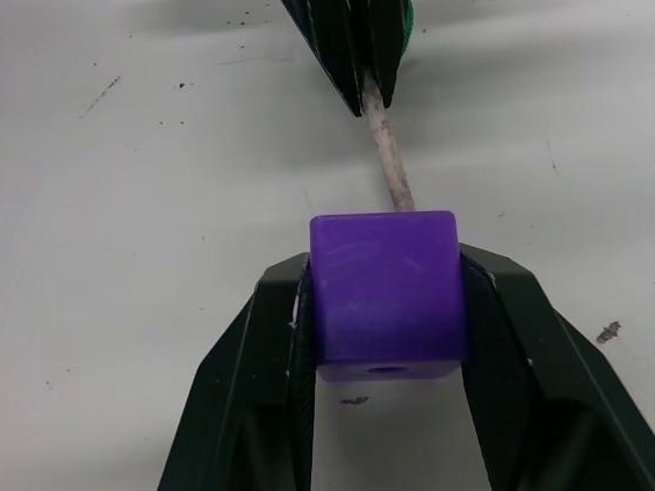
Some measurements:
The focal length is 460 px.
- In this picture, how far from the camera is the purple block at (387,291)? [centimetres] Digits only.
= 8.0
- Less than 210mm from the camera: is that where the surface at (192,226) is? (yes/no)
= yes
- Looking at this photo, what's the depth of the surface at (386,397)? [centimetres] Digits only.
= 9.6
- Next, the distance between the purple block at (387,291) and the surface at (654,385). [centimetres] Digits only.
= 6.5
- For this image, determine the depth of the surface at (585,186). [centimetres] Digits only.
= 11.4
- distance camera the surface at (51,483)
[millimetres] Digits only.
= 94
